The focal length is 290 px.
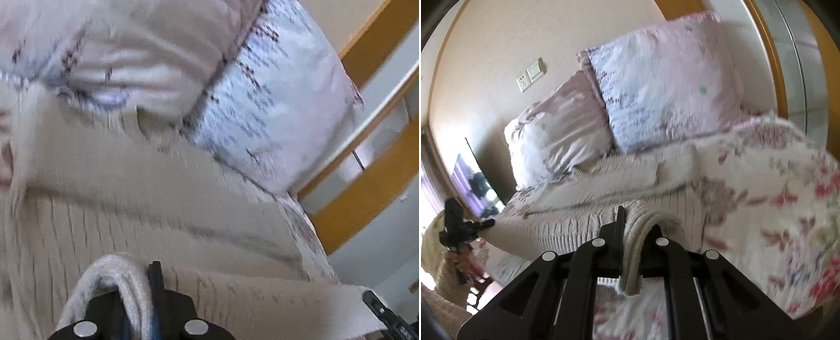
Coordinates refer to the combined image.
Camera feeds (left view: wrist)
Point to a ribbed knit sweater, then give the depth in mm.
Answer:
(143,223), 285 mm

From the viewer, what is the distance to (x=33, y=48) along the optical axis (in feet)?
0.908

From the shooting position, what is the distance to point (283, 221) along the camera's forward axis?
61.6 centimetres

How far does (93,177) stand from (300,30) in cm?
50.2

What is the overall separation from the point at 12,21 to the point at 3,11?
1.8 centimetres

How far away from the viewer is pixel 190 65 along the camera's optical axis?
43.8 centimetres

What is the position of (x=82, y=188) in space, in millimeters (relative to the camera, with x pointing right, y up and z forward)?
(-117, -16, 252)

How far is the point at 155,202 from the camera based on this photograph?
0.329 m

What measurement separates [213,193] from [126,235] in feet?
0.759

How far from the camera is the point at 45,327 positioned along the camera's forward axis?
136mm

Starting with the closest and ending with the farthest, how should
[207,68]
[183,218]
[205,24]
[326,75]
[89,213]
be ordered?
[89,213]
[183,218]
[205,24]
[207,68]
[326,75]

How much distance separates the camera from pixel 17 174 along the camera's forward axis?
7.98 inches

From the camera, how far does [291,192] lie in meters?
0.953

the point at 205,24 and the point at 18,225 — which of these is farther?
the point at 205,24

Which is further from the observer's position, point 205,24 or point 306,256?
point 306,256

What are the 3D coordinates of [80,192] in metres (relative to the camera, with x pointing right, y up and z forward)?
(-0.117, -0.019, 0.247)

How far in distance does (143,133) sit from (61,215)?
234 millimetres

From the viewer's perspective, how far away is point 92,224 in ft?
0.758
